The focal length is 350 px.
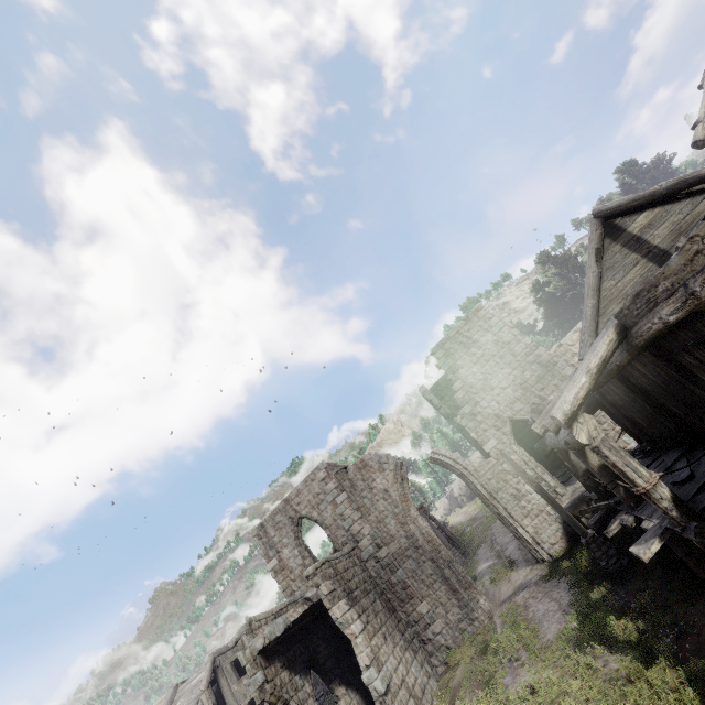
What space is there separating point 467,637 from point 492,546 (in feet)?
30.1

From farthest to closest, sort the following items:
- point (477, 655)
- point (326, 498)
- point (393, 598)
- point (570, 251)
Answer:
1. point (570, 251)
2. point (326, 498)
3. point (393, 598)
4. point (477, 655)

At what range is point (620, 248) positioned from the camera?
12.1 m

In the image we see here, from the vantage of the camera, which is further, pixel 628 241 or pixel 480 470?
pixel 480 470

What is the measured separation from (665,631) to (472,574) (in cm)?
1645

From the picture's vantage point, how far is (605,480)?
8.53 meters

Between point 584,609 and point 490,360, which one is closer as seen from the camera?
point 584,609

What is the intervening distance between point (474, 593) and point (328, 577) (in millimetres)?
7073

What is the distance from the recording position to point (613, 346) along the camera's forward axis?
23.7 feet

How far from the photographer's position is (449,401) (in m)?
25.0

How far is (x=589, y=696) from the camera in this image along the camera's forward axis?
7.97m

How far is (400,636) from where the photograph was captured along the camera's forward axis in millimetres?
15164

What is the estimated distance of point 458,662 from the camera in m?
14.8

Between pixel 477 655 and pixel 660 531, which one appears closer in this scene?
pixel 660 531

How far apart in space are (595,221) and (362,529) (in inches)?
670

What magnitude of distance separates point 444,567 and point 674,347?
48.1 feet

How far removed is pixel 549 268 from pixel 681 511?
2055 inches

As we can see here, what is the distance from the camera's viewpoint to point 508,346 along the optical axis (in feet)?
64.0

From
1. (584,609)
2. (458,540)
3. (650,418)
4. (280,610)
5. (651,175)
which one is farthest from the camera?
(651,175)

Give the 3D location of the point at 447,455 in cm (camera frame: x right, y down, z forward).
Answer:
(498, 538, 1842)

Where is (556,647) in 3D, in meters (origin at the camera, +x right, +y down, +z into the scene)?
(5.95, 8.57, 10.26)

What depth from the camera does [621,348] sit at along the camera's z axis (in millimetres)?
7727

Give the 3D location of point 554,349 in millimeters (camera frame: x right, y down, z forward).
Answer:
(11263, -153, 19641)
